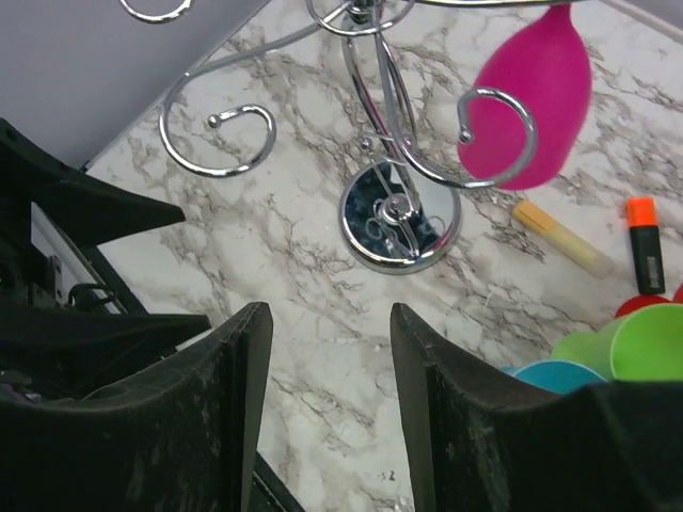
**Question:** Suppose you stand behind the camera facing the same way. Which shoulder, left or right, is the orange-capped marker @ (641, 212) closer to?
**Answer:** right

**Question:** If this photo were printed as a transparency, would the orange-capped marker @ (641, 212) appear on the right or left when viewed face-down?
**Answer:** left

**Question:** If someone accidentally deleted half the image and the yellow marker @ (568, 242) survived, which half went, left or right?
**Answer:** left

